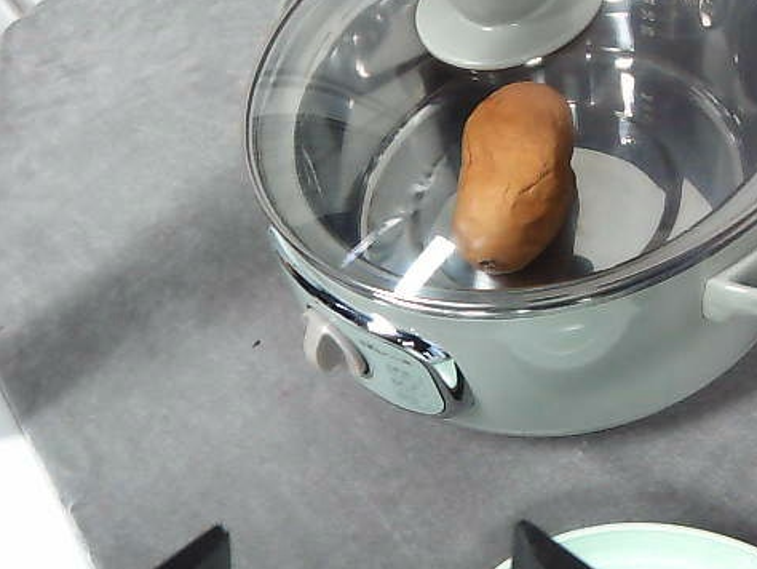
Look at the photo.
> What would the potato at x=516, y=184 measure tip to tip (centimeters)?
about 8.9 cm
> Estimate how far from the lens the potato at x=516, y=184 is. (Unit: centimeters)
about 31.7 cm
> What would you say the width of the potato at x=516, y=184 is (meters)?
about 0.053 m
